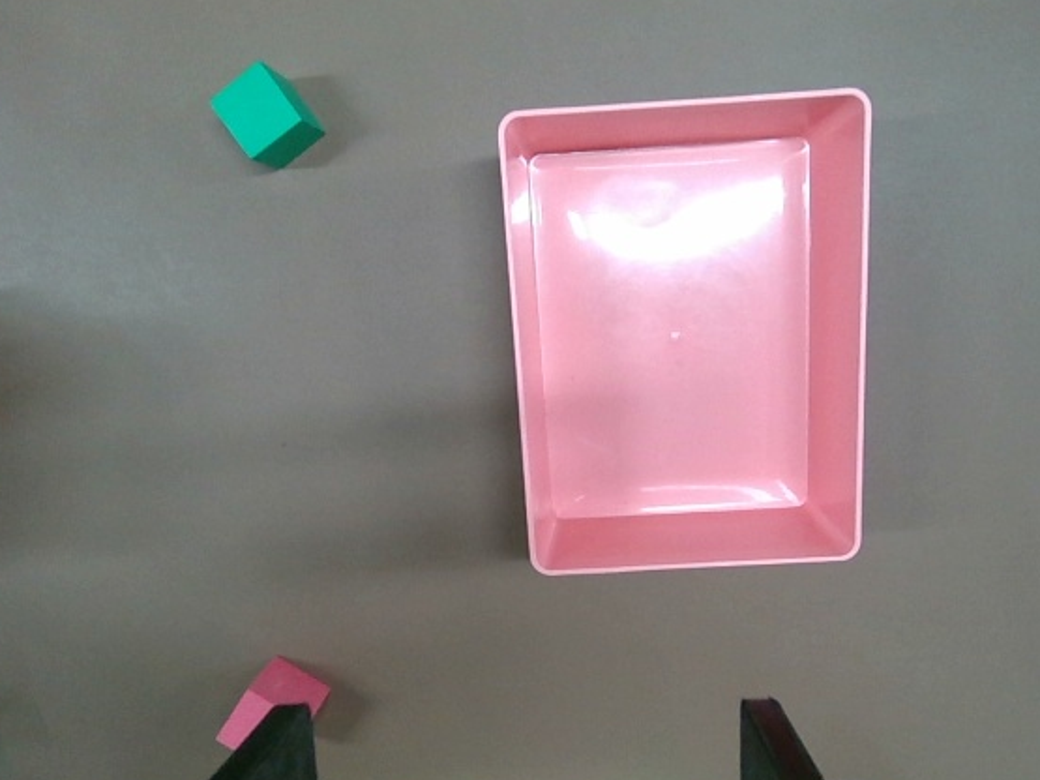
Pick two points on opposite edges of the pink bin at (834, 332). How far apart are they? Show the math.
Physical size ≈ 31.9 cm
Opposite edges: (683, 104), (713, 564)
Size in the image = √((713 - 683)² + (564 - 104)²) = 461 px
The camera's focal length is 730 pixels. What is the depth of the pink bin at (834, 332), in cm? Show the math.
Distance = focal length × physical size / size in the image = 730 × 31.9 / 461 = 50.5 cm
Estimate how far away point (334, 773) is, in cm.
69.6
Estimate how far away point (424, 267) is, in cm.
58.4
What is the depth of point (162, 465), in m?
0.63
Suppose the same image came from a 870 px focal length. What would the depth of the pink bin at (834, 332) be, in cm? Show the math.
Distance = focal length × physical size / size in the image = 870 × 31.9 / 461 = 60.2 cm
